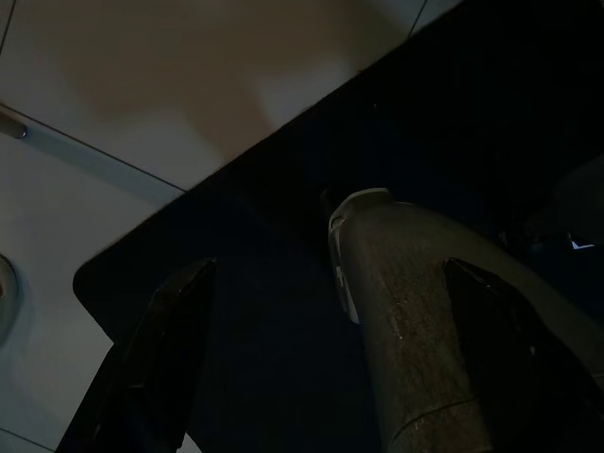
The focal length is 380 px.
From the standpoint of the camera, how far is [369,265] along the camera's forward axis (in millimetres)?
151

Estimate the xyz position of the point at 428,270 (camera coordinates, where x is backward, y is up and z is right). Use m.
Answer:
(-0.130, -0.016, 0.043)

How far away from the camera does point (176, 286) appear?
0.287 feet

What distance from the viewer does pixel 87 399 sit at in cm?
6.4

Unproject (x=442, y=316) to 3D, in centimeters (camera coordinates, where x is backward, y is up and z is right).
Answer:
(-11.3, -2.8, 4.2)

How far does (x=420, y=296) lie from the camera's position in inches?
4.75

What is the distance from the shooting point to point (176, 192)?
59.6cm

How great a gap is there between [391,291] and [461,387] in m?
0.040

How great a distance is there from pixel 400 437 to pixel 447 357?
25 millimetres

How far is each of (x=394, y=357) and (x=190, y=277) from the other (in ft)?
0.208

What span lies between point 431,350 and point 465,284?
0.022 m

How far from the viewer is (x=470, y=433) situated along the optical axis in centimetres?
8.5

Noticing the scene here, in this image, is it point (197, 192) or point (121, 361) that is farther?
point (197, 192)

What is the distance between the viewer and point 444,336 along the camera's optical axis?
4.22 inches

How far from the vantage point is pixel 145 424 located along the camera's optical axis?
6.8cm

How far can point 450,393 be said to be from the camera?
0.312ft

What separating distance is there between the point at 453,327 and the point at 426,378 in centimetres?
1.8

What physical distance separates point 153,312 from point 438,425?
0.237 ft

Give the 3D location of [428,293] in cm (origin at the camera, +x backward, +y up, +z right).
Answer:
(-12.1, -2.2, 4.0)
